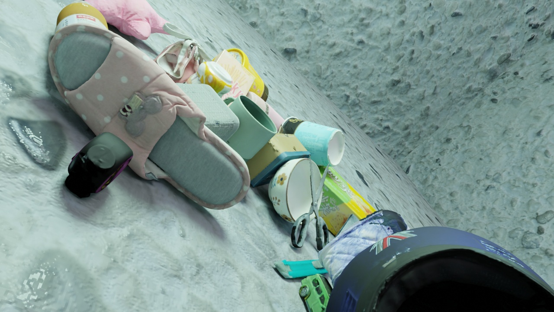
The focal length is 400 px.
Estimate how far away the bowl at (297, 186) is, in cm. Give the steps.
Edges: (293, 159), (293, 223)
True size parallel to the image plane ≈ 11.0 cm
Size in pixels = 223 - 159 = 64 px
Depth = focal length · true size / size in pixels = 400 · 11.0 / 64 = 68.8 cm
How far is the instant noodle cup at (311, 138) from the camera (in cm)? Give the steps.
Edges: (278, 132), (344, 150)
True size parallel to the image plane ≈ 14.7 cm
Size in pixels = √((344 - 278)² + (150 - 132)²) = 68 px
Depth = focal length · true size / size in pixels = 400 · 14.7 / 68 = 86.5 cm
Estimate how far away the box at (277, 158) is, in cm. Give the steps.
Edges: (250, 184), (306, 149)
True size parallel to the image plane ≈ 12.3 cm
Size in pixels = √((306 - 250)² + (184 - 149)²) = 66 px
Depth = focal length · true size / size in pixels = 400 · 12.3 / 66 = 74.5 cm
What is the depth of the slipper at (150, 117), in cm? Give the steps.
Edges: (57, 30), (231, 206)
True size parallel to the image plane ≈ 28.1 cm
Size in pixels = √((231 - 57)² + (206 - 30)²) = 247 px
Depth = focal length · true size / size in pixels = 400 · 28.1 / 247 = 45.5 cm
